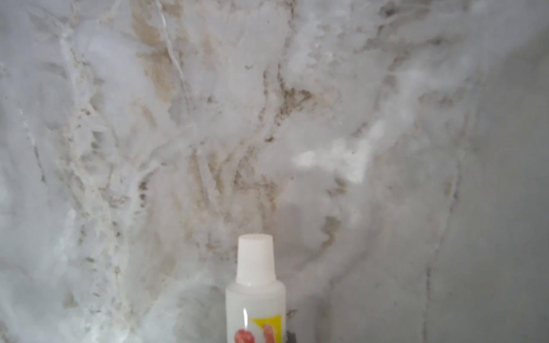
How far is the spot at (x=20, y=324) from the spot at (x=274, y=23)?
(1) 13cm
(2) 7cm
(1) 13cm
How much distance separates the camera from the spot at (x=448, y=165)?
(1) 18cm
(2) 10cm
(2) 10cm
Estimate the camera's range to the spot at (x=450, y=8).
(1) 11cm
(2) 2cm
(3) 5cm
(4) 1cm
(1) 11cm
Checking: how far is the spot at (x=171, y=321) from my camera right now?
(1) 16cm
(2) 9cm
(3) 29cm
(2) 9cm
The spot at (x=20, y=324) — depth?
(1) 15cm
(2) 3cm
(3) 5cm
(4) 9cm
(4) 9cm
how far apart the spot at (x=485, y=81) and the spot at (x=448, y=165)
(1) 11cm
(2) 3cm
(3) 6cm
(2) 3cm
Report the depth value at the spot at (x=485, y=81).
(1) 15cm
(2) 11cm
(3) 8cm
(2) 11cm
